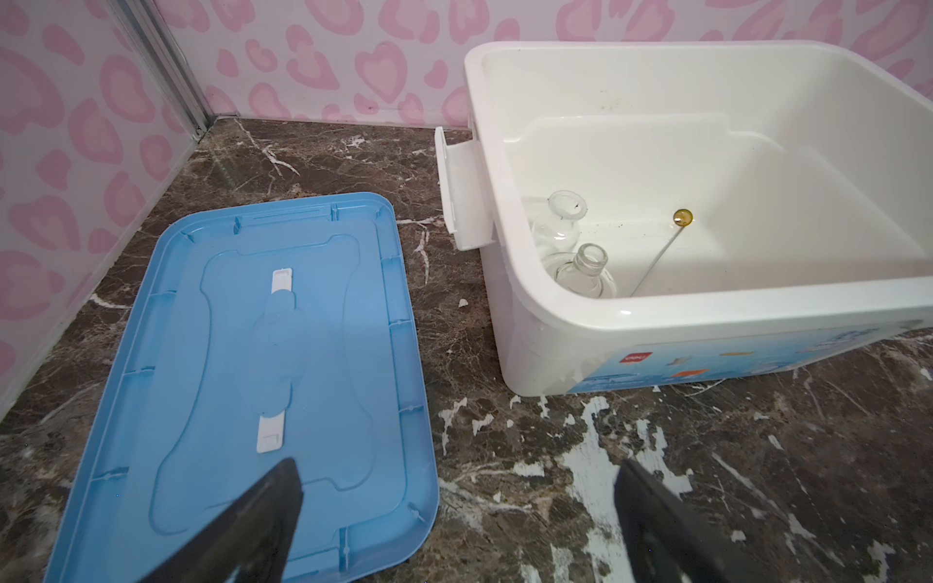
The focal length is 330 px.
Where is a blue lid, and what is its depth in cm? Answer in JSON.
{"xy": [241, 347], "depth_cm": 29.4}
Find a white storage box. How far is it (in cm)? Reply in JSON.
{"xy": [779, 138], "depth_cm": 33.4}
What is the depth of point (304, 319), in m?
0.310
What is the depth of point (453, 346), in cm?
30.7
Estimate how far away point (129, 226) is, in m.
0.428
